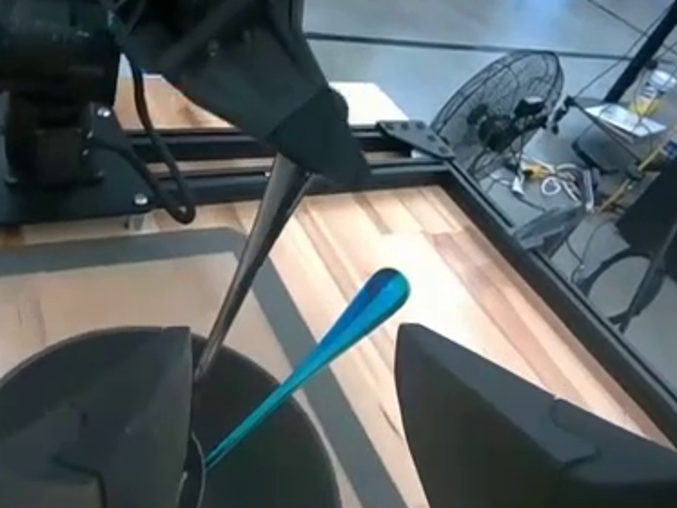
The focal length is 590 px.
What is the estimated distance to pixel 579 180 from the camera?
273.8 cm

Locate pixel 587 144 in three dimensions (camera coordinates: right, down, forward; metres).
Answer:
(1.137, -0.513, 2.945)

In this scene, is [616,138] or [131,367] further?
[616,138]

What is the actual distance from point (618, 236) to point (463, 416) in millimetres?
2634

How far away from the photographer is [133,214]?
1.270 feet

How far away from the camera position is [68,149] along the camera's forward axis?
35.5 centimetres

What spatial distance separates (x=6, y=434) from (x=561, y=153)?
2989 mm

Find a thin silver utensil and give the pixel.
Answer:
(245, 273)

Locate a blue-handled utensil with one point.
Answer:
[331, 345]

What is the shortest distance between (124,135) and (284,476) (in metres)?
0.293

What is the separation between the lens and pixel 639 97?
10.633 feet

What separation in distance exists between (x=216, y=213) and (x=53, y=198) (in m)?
0.127

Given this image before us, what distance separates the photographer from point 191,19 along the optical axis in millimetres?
175

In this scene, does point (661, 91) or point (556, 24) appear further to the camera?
point (556, 24)

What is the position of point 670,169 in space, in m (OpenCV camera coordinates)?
(1.202, -0.312, 2.371)

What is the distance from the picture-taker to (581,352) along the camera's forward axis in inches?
19.21

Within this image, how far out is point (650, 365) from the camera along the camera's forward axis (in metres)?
0.478

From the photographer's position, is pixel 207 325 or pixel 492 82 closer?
pixel 207 325

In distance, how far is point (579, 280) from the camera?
2183 millimetres
